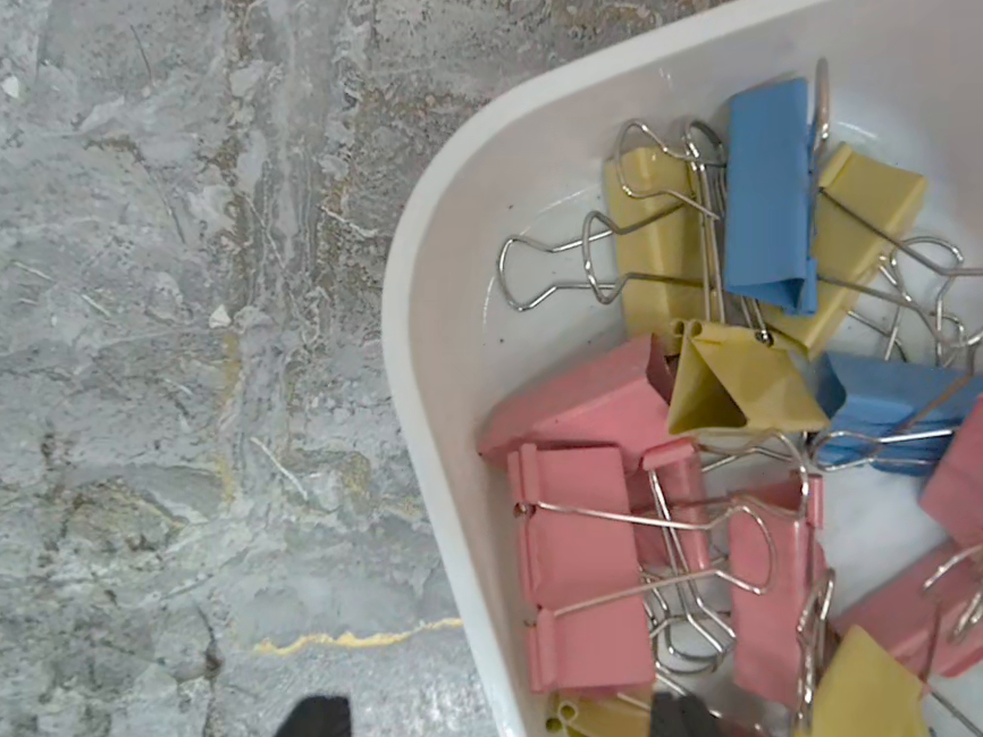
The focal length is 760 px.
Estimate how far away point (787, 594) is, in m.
0.195
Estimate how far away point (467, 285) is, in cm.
21.9
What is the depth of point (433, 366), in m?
0.177
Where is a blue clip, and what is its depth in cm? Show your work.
Location: (773, 127)
Opposite edges: (727, 197), (814, 196)
Size in the image = √((814 − 727)² + (197 − 196)²) = 87 px
Actual size ≈ 2.1 cm
Distance = focal length × actual size ÷ size in the image = 760 × 2.1 ÷ 87 = 18.3 cm
